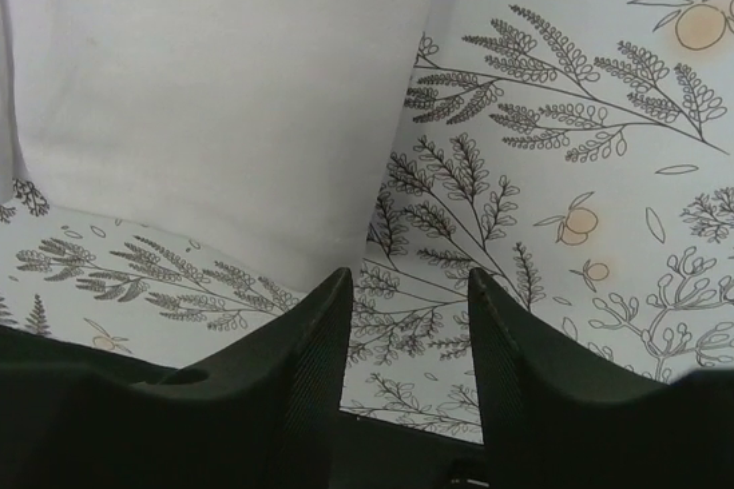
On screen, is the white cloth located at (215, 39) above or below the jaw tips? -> above
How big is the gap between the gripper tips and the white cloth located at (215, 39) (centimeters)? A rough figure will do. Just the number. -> 8
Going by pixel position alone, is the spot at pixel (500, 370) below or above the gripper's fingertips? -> below
